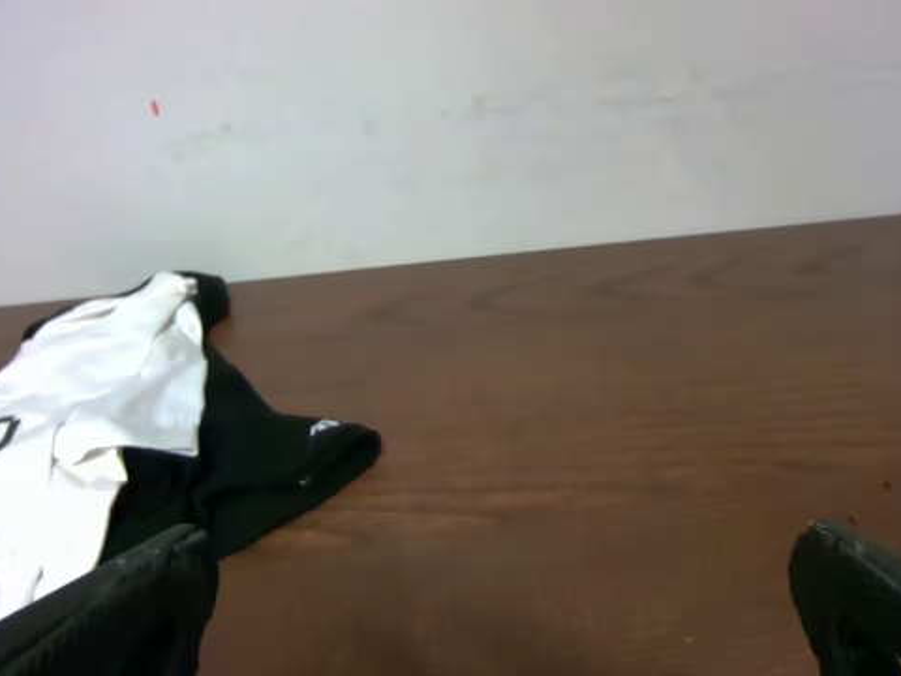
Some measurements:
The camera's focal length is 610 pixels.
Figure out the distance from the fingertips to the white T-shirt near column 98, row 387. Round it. ~39 cm
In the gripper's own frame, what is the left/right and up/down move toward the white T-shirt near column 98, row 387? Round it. 26 cm left, 12 cm down
